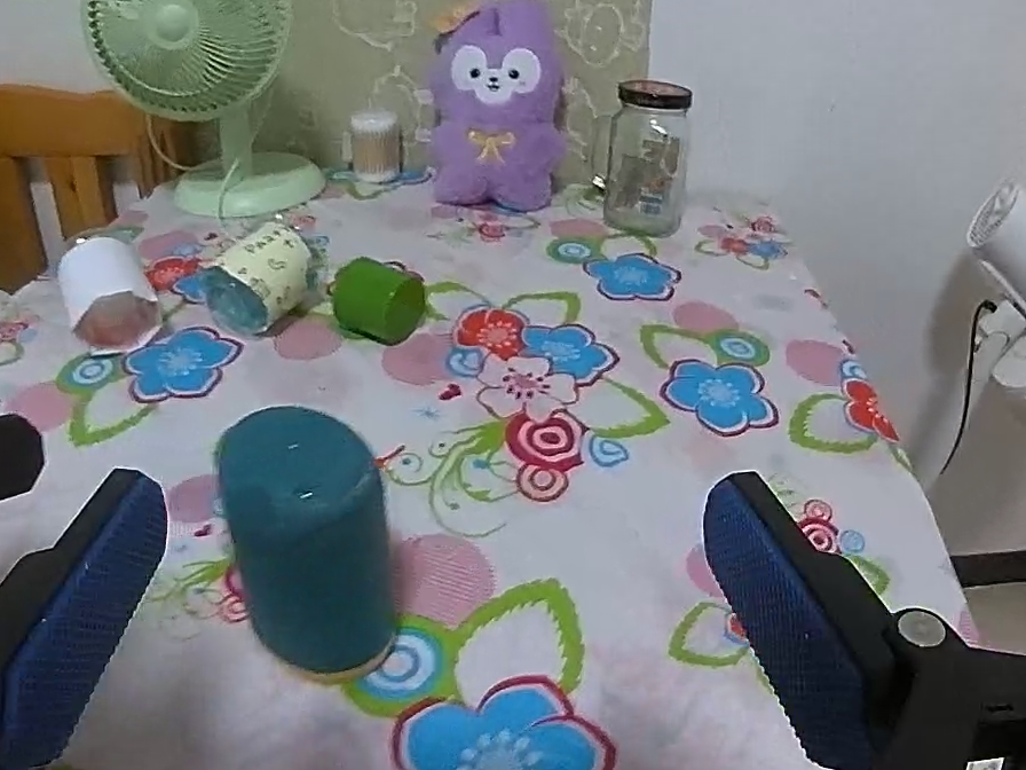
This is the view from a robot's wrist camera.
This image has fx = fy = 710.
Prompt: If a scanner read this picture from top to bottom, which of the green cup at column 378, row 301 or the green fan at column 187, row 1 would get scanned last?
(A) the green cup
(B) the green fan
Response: (A) the green cup

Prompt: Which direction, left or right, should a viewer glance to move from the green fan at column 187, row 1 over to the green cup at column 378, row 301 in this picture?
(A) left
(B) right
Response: (B) right

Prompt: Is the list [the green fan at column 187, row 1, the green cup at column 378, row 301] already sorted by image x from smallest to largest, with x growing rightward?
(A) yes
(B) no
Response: (A) yes

